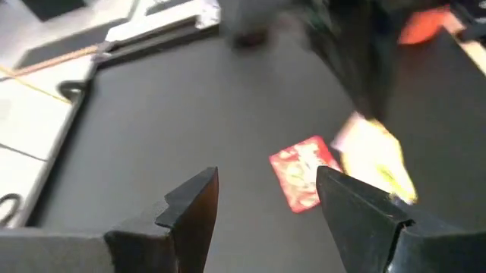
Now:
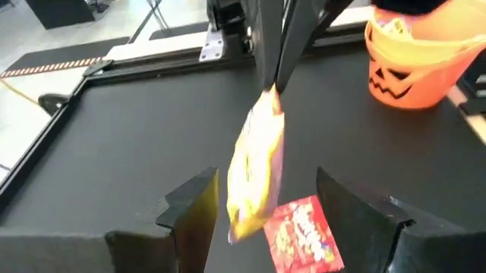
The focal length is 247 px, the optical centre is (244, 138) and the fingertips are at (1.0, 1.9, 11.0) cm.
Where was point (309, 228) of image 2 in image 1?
[316, 164]
